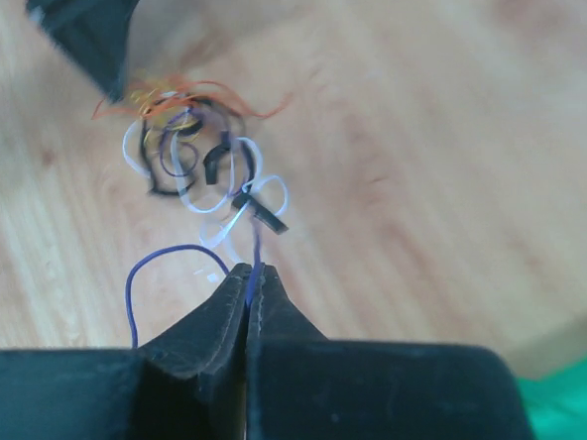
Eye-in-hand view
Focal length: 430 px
Q1. i need the depth for the spot at pixel (x=204, y=298)
I need it in cm. Just the number.
A1. 35.1

Q2. What's the depth to the spot at pixel (x=395, y=177)? I need it in cm. Just the number.
A2. 35.9

Q3. Which is nearer in depth, the spot at pixel (x=214, y=35) or the spot at pixel (x=72, y=39)?
A3. spot at pixel (x=72, y=39)

Q4. Give me the range from the camera to the spot at pixel (x=26, y=337). I need it in cm. Just the number.
A4. 35.5

Q5. From the camera, how far is the spot at pixel (x=86, y=120)? I need it in cm. Just the number.
A5. 39.0

Q6. does the spot at pixel (x=83, y=306) exceed 30 cm in distance from the camera
Return a boolean.
A6. True

